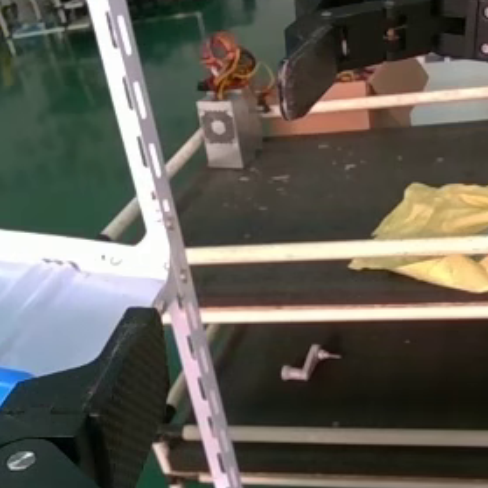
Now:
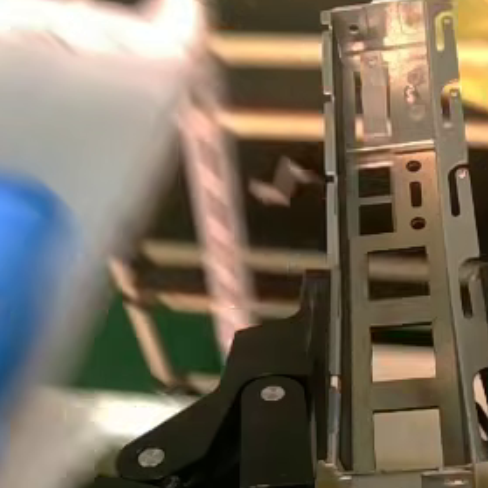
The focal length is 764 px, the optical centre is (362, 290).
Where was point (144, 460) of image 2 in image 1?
on the gripper
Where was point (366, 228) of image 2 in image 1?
moved
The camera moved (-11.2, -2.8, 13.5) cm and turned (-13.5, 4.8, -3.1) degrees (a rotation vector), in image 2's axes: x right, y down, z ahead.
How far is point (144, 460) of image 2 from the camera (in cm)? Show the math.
Match in image 1: it moves with the camera, so can't triangulate
Depth ≈ 10.8 cm
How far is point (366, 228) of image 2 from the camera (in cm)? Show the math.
Match in image 1: it moved, so can't triangulate
Depth ≈ 17.5 cm
